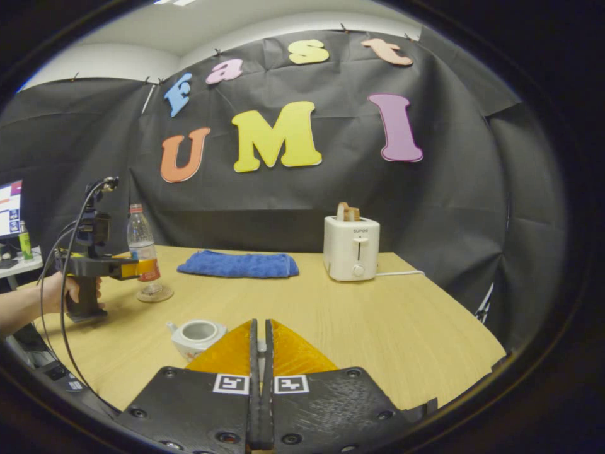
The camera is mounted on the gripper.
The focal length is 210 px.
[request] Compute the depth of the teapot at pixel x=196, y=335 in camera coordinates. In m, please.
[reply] Approximately 0.186 meters
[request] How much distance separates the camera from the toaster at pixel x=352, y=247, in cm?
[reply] Approximately 46.4 centimeters
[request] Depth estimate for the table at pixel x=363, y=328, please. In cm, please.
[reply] Approximately 28.5 centimeters
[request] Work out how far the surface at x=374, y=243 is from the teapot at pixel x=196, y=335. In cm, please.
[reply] Approximately 41.9 centimeters
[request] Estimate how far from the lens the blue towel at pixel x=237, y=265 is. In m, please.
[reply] Approximately 0.554 meters
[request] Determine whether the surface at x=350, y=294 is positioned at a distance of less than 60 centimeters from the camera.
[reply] Yes
